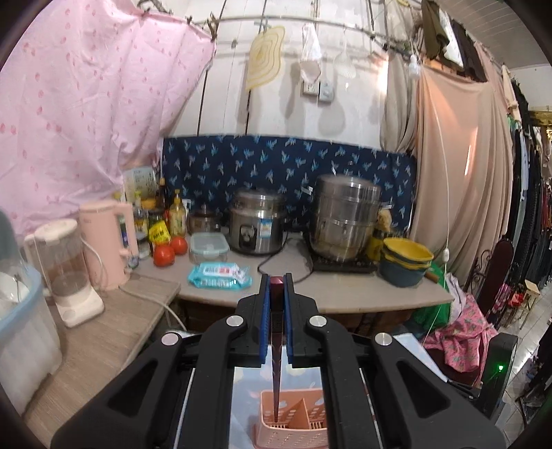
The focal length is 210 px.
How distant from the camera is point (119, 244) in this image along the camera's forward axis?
1.592 ft

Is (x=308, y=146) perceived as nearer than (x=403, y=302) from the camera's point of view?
No

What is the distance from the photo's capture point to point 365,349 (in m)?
0.062

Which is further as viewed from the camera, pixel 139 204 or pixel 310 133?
pixel 310 133

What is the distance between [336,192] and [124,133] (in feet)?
3.049

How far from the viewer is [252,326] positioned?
0.076 meters

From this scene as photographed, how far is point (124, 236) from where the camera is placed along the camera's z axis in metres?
0.515

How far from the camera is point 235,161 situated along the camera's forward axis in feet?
3.442

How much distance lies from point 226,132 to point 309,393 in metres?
1.204

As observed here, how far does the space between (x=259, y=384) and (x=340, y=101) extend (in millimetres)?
1337

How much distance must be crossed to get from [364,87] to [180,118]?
1.136 m

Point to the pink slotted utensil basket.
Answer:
[293,423]

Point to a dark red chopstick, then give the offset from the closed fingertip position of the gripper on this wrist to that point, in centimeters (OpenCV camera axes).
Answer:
(277, 332), offset (0.1, 2.5, -2.3)

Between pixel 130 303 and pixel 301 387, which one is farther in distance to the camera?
pixel 130 303

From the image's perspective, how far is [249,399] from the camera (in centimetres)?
29.9

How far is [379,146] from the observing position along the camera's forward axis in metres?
1.139

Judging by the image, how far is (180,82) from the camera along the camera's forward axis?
33.84 inches

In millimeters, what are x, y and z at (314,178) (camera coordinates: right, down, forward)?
(196, -237, 1070)

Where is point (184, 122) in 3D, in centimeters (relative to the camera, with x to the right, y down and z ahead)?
(-54.7, -60.2, 107.4)
